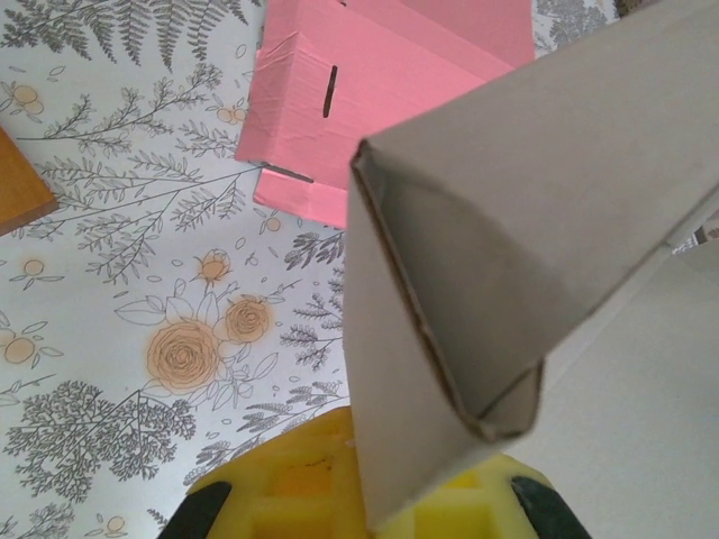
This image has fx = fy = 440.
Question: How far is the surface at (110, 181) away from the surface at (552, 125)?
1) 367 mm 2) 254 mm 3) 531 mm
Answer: 2)

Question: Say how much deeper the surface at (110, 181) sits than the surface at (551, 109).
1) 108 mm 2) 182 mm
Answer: 2)

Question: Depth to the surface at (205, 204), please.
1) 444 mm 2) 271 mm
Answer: 2)

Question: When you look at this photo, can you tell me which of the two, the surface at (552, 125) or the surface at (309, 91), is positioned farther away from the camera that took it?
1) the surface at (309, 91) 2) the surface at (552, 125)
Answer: 1)

